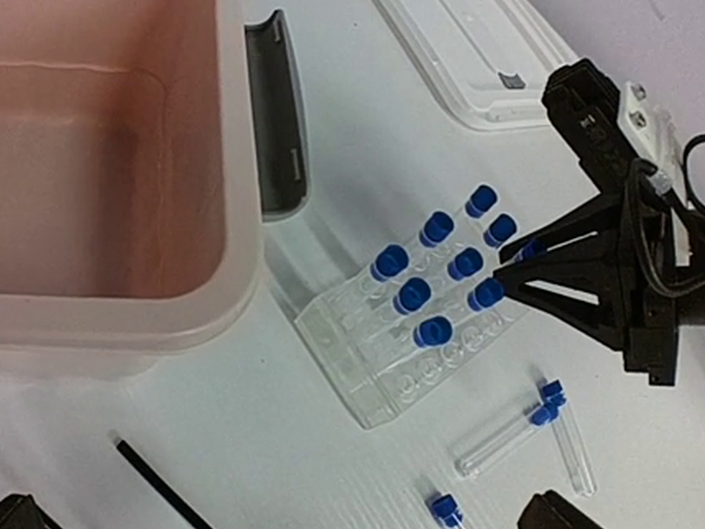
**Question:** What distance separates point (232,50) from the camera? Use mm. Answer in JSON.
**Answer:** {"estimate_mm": 192}

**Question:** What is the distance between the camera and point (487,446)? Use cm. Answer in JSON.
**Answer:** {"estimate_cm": 33.0}

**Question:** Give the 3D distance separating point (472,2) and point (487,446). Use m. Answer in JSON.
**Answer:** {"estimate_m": 0.464}

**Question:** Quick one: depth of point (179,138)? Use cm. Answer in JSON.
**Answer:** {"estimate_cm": 24.3}

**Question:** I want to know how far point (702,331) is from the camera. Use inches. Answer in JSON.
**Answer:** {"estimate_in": 18.9}

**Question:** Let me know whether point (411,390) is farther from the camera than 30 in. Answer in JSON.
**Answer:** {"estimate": false}

